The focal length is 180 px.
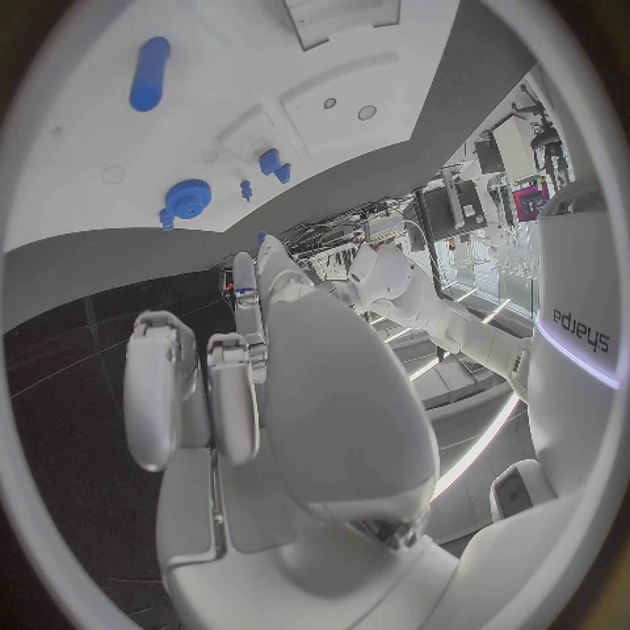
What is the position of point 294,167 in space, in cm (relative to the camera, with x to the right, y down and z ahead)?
(-2.2, -17.3, 22.5)

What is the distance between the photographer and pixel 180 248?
0.337 metres

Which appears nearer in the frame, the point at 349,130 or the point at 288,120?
the point at 288,120

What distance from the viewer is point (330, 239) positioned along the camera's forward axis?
28.48 inches

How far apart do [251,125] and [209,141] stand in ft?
0.140

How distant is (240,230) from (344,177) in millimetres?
270

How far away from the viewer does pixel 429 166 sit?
1.047 ft

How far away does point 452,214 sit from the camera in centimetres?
93.0

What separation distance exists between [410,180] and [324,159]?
337 mm

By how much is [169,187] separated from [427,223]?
69.2cm

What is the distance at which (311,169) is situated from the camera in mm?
251

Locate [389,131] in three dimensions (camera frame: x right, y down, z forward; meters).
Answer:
(0.115, -0.210, 0.187)

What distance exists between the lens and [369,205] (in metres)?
0.560

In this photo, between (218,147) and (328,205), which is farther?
(328,205)

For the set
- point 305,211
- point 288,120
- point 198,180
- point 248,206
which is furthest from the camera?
point 305,211

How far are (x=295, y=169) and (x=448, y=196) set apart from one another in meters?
1.285

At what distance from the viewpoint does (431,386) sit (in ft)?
10.541

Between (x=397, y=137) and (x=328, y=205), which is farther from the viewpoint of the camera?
(x=328, y=205)

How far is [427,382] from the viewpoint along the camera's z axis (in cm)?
327.5

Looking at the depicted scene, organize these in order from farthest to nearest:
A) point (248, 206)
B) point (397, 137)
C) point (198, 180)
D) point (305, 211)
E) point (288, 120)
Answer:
point (305, 211)
point (248, 206)
point (397, 137)
point (198, 180)
point (288, 120)

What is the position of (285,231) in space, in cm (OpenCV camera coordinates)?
(-8.3, -23.0, 58.5)

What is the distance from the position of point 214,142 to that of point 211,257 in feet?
1.507

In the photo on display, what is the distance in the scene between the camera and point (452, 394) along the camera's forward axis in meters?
2.933
